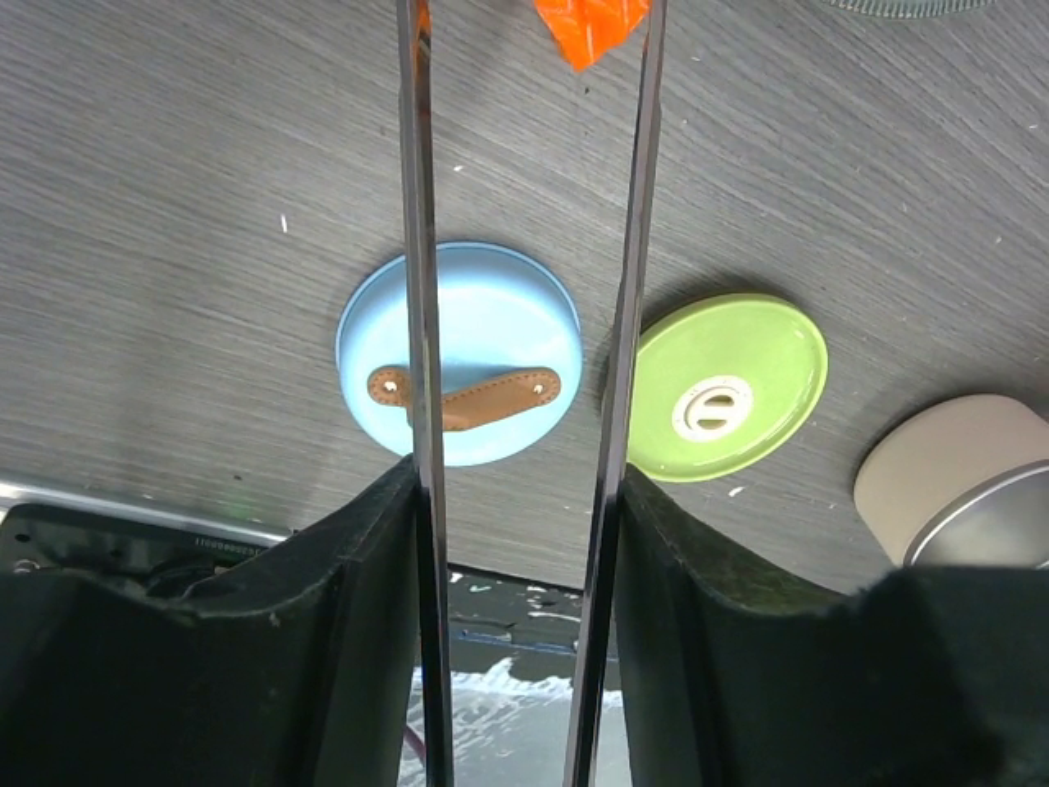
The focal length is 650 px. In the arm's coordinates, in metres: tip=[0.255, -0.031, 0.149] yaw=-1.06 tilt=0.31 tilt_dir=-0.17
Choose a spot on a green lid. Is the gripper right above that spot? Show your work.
Green lid: pixel (730, 373)
Where the gripper would land: (453, 237)
Offset right in the picture ≈ 0.132 m
Offset up in the picture ≈ -0.076 m
Picture right, in the arm's axes = (cos(yaw), sin(yaw)) = (cos(-1.06), sin(-1.06)) = (0.489, -0.872)
Picture up, in the arm's axes = (-sin(yaw), cos(yaw)) = (0.872, 0.489)
Move = offset right × picture right + offset up × picture up = 0.132 × (0.489, -0.872) + (-0.076) × (0.872, 0.489) = (-0.002, -0.152) m
New position = tip + move = (0.255, -0.031) + (-0.002, -0.152) = (0.253, -0.183) m
Distance to move = √((-0.002)² + (-0.152)²) = 0.152 m
Lined up (within 0.02 m)? 0.152 ≥ 0.02, so no
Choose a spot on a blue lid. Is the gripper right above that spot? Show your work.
Blue lid: pixel (508, 315)
Where the gripper would land: (453, 237)
Offset right in the picture ≈ 0.019 m
Offset up in the picture ≈ -0.027 m
Picture right, in the arm's axes = (cos(yaw), sin(yaw)) = (cos(-1.06), sin(-1.06)) = (0.489, -0.872)
Picture up, in the arm's axes = (-sin(yaw), cos(yaw)) = (0.872, 0.489)
Move = offset right × picture right + offset up × picture up = 0.019 × (0.489, -0.872) + (-0.027) × (0.872, 0.489) = (-0.014, -0.030) m
New position = tip + move = (0.255, -0.031) + (-0.014, -0.030) = (0.241, -0.061) m
Distance to move = √((-0.014)² + (-0.030)²) = 0.033 m
Lined up (within 0.02 m)? 0.033 ≥ 0.02, so no
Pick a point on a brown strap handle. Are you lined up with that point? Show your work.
Brown strap handle: pixel (500, 397)
Where the gripper would land: (453, 237)
Offset right in the picture ≈ 0.015 m
Offset up in the picture ≈ -0.062 m
Picture right, in the arm's axes = (cos(yaw), sin(yaw)) = (cos(-1.06), sin(-1.06)) = (0.489, -0.872)
Picture up, in the arm's axes = (-sin(yaw), cos(yaw)) = (0.872, 0.489)
Move = offset right × picture right + offset up × picture up = 0.015 × (0.489, -0.872) + (-0.062) × (0.872, 0.489) = (-0.047, -0.043) m
New position = tip + move = (0.255, -0.031) + (-0.047, -0.043) = (0.208, -0.074) m
Distance to move = √((-0.047)² + (-0.043)²) = 0.064 m
Lined up (within 0.02 m)? 0.064 ≥ 0.02, so no
